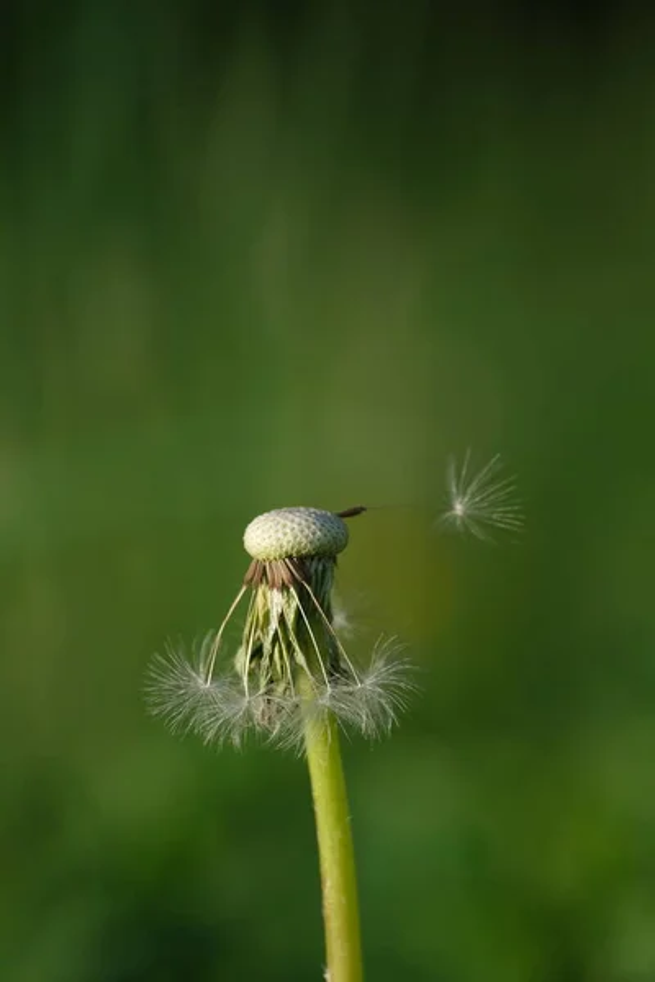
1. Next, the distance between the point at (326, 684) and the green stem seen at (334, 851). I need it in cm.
My estimate is 1.9cm.
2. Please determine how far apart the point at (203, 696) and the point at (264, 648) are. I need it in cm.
I get 1.4cm.
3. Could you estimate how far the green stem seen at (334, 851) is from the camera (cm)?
Maybe 21.4cm.
